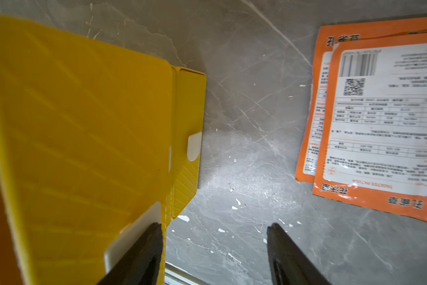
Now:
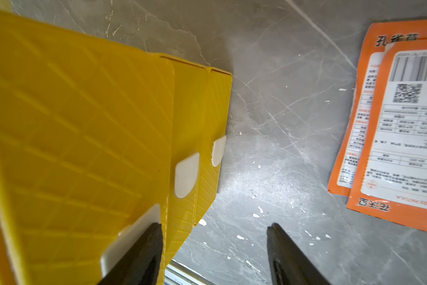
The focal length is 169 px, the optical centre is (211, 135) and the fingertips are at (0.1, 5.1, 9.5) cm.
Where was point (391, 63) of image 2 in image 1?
[339, 61]
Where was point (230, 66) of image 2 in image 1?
[204, 67]
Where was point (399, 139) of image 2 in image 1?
[351, 128]
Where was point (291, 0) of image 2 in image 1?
[254, 6]
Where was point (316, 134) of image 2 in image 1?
[283, 127]
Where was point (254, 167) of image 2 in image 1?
[230, 161]
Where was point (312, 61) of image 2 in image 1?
[275, 60]
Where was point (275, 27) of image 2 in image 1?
[241, 30]
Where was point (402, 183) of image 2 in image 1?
[356, 167]
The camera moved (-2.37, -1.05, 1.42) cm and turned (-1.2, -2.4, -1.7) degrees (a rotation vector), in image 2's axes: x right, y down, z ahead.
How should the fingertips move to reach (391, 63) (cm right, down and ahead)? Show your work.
In image 1: (339, 61)
Lens distortion: small
Corrected for the turn = (339, 61) rotated by (1.2, 2.4, 1.7) degrees = (354, 58)
Shift in x = 354 − 391 = -37 px
Pixels from centre = 354 − 211 = 143 px
Depth = (focal length × move right − pixels from centre × move ahead) ÷ shift = (169 × (-2.37) − 143 × 1.42) ÷ (-37) = (-400.53 − 203.06) ÷ (-37) = -603.59 ÷ (-37) = 16.3 cm
Right of the camera ≈ 17.4 cm
Down from the camera ≈ -6.5 cm
From the fingertips = (right, down, depth) − fingertips = (17.4, -6.5, 16.3) − (0.1, 5.1, 9.5) = (17.3, -11.6, 6.8) cm
If I closed now, would that point be between the fingertips? no
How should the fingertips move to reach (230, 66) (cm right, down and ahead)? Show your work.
In image 1: (204, 67)
Lens distortion: small
Corrected for the turn = (204, 67) rotated by (1.2, 2.4, 1.7) degrees = (213, 63)
Shift in x = 213 − 230 = -17 px
Pixels from centre = 213 − 211 = 2 px
Depth = (focal length × move right − pixels from centre × move ahead) ÷ shift = (169 × (-2.37) − 2 × 1.42) ÷ (-17) = (-400.53 − 2.84) ÷ (-17) = -403.37 ÷ (-17) = 23.7 cm
Right of the camera ≈ 2.8 cm
Down from the camera ≈ -9.1 cm
From the fingertips = (right, down, depth) − fingertips = (2.8, -9.1, 23.7) − (0.1, 5.1, 9.5) = (2.7, -14.2, 14.2) cm
If I closed now, would that point be between the fingertips? no
